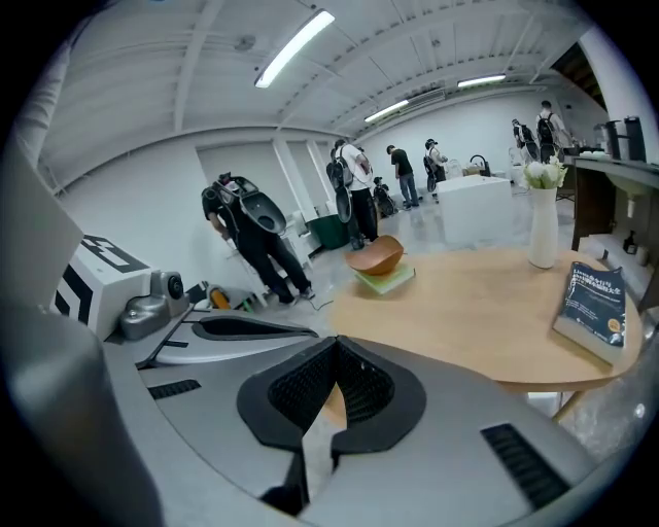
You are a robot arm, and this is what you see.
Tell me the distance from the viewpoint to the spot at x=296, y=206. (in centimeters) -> 302.7 centimeters
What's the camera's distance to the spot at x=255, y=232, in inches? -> 50.1 inches
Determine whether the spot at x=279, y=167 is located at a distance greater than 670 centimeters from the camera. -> No
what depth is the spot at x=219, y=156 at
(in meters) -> 1.888 meters
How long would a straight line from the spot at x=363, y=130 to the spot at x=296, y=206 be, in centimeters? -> 351.7 centimeters
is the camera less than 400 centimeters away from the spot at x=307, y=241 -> Yes
